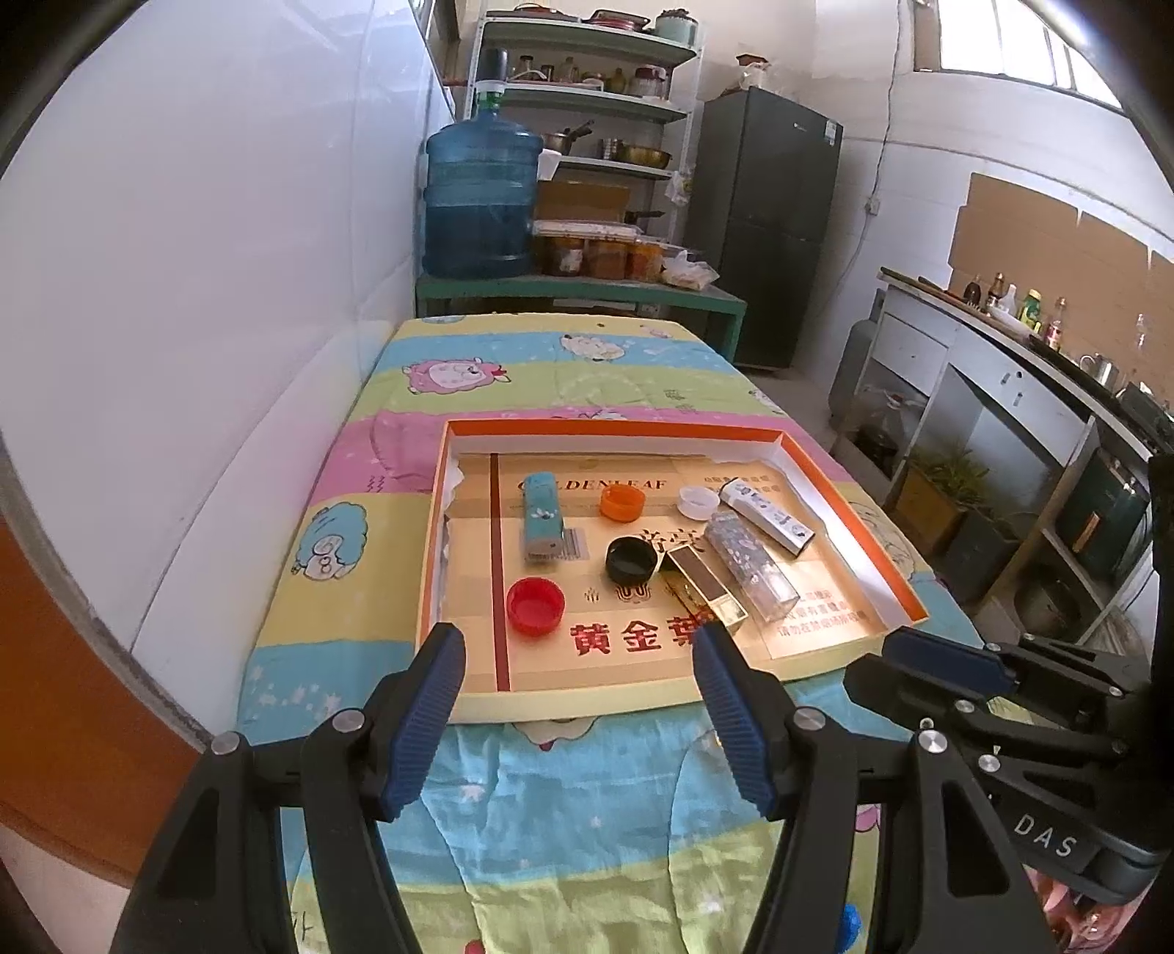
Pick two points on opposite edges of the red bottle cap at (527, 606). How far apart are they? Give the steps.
Physical span ≈ 3.2 cm
Edges: (505, 606), (564, 606)
Apparent span = 564 − 505 = 59 px
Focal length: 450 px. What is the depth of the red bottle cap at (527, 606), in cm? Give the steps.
Distance = focal length × physical span / apparent span = 450 × 3.2 / 59 = 24.4 cm
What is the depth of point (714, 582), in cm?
24.8
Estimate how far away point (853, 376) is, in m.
1.519
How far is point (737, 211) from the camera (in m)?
1.603
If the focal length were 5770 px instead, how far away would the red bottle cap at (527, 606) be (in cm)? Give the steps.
Distance = focal length × physical span / apparent span = 5770 × 3.2 / 59 = 312.9 cm
